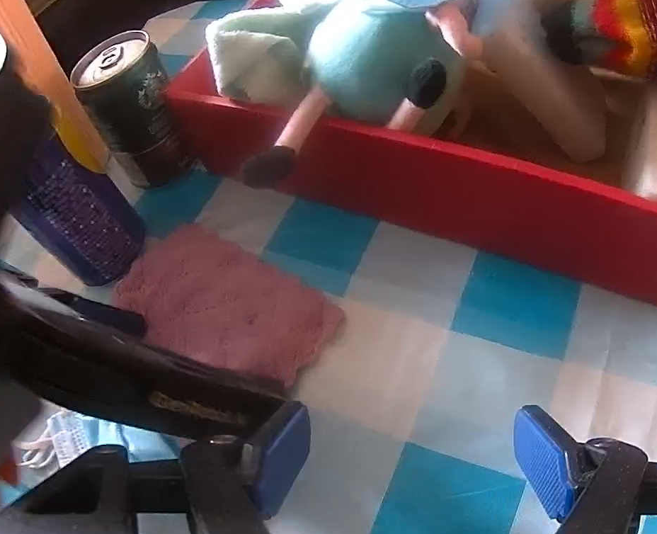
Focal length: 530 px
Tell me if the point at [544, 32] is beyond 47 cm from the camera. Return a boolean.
false

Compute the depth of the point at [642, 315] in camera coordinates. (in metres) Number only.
0.209

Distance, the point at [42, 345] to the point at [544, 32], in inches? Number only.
9.5

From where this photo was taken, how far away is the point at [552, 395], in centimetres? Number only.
20.4

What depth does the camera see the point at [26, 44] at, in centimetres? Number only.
25.3

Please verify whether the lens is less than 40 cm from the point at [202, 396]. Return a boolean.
true

